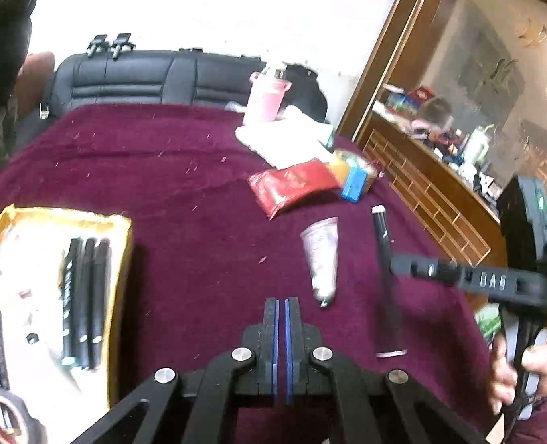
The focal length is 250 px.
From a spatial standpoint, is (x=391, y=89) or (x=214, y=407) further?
(x=391, y=89)

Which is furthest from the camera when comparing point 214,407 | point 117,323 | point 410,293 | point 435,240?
point 435,240

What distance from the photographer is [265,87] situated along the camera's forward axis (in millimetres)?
520

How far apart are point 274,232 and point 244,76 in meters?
1.339

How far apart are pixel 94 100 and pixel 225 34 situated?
89.9 cm

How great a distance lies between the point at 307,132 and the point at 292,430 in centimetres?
62.8

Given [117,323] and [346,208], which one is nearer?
[117,323]

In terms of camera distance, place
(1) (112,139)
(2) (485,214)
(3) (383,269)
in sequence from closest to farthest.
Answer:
(3) (383,269) < (1) (112,139) < (2) (485,214)

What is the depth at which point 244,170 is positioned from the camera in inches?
17.22

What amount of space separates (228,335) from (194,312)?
40mm

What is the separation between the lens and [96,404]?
113mm

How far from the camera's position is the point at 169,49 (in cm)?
118.8

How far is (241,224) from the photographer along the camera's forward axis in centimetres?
33.0

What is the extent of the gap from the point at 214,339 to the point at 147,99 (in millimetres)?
1425

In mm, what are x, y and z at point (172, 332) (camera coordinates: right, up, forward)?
(-93, -99, 193)

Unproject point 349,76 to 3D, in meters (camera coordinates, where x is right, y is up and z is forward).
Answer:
(0.574, 1.146, 1.607)

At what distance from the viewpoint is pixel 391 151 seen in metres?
1.165

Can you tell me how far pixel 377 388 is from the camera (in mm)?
59

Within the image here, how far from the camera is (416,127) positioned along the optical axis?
1148 millimetres

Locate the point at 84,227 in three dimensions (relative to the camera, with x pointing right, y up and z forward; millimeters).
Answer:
(-203, 0, 207)

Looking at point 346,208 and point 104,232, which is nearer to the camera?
point 104,232

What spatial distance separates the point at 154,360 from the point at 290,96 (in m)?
1.577

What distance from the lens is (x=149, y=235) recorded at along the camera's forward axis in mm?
267
